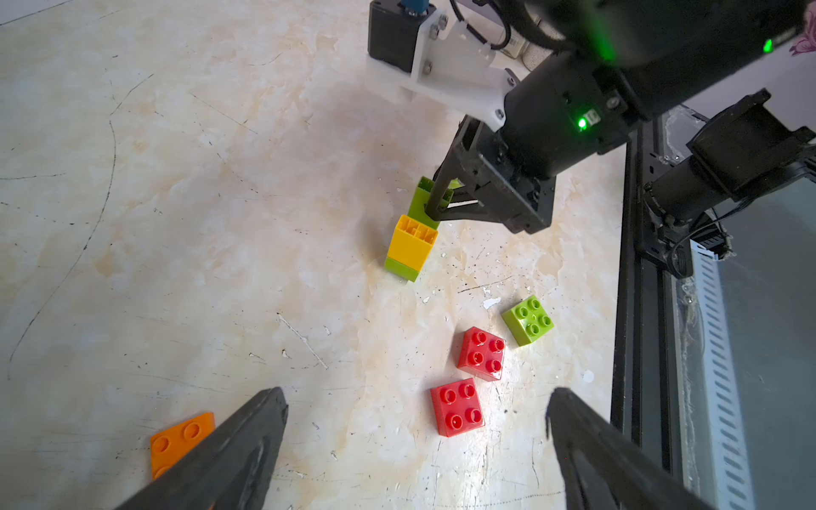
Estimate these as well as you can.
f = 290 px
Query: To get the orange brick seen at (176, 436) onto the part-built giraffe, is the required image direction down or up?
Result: Up
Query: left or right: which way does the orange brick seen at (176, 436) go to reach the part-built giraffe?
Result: Right
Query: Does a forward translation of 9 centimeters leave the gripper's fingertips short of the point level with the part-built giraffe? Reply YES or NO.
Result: YES
